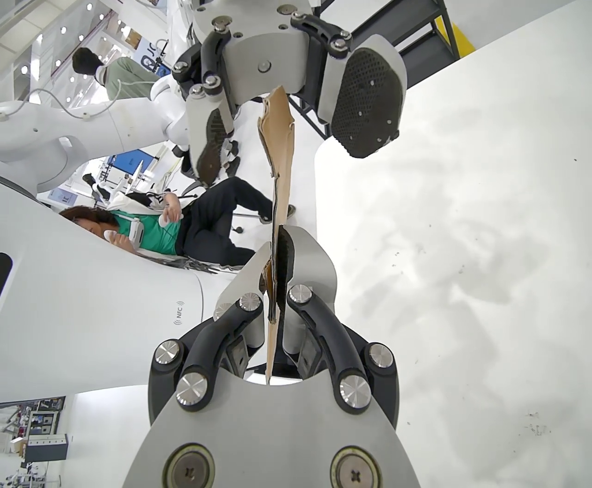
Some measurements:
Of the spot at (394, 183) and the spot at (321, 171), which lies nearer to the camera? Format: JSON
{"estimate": "spot at (394, 183)"}
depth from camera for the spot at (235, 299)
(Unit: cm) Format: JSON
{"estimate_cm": 8.9}
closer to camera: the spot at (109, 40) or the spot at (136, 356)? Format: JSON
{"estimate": "spot at (136, 356)"}
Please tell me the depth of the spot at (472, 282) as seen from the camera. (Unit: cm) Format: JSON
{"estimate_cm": 28.5}
